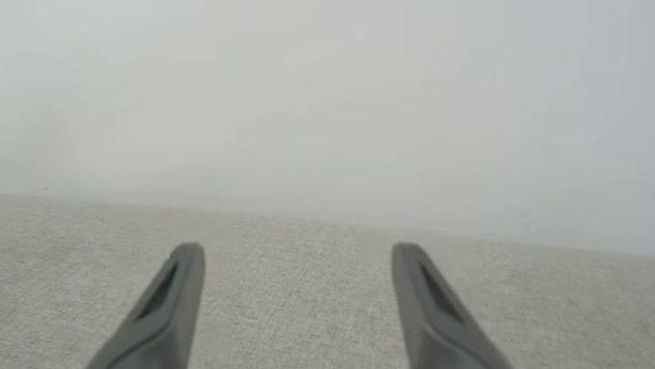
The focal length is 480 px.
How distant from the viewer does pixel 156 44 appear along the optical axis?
0.534 metres

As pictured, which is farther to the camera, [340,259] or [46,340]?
[340,259]

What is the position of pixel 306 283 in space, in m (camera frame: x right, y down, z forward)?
(-0.013, 0.059, 0.278)

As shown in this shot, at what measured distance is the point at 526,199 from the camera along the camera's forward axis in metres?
0.474

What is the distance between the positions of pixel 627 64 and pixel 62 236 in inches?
18.71

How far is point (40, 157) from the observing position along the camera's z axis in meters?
0.652

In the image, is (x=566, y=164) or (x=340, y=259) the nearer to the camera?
(x=340, y=259)

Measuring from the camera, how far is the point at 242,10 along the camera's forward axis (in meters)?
0.493

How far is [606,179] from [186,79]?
0.437m

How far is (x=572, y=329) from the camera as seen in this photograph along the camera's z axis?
23.4 centimetres

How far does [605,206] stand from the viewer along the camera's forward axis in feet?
1.494

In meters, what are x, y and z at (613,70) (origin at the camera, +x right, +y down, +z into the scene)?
(0.238, -0.094, 0.419)

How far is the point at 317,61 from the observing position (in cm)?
48.8

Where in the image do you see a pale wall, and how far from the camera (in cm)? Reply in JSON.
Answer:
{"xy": [351, 31], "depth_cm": 46.9}

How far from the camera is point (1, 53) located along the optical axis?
60.5cm

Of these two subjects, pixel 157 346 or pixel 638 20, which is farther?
pixel 638 20

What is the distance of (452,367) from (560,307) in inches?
8.07

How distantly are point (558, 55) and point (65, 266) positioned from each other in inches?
16.71
